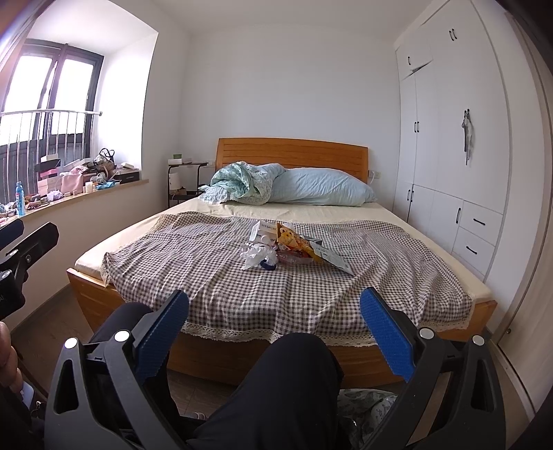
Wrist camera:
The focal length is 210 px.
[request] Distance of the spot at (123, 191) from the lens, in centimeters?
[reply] 154.9 centimeters.
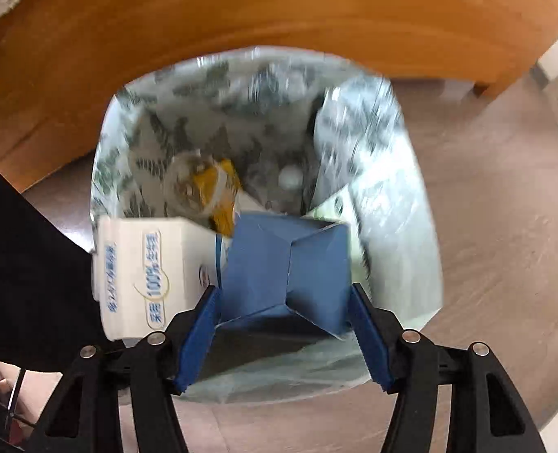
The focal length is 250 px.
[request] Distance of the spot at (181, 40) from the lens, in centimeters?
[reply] 21.4 centimeters.
